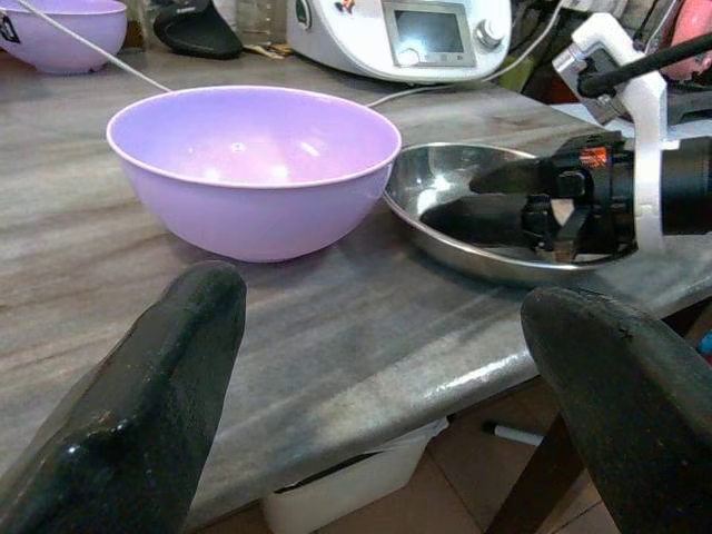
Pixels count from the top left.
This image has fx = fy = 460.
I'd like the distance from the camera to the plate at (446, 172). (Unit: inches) roughly 12.7 inches
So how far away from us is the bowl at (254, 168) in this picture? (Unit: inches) roughly 11.4 inches
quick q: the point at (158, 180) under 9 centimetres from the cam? no
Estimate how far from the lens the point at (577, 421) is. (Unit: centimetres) roughly 8.4 centimetres
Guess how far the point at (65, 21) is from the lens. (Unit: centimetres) roughly 43.3 centimetres
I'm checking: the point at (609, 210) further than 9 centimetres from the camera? yes
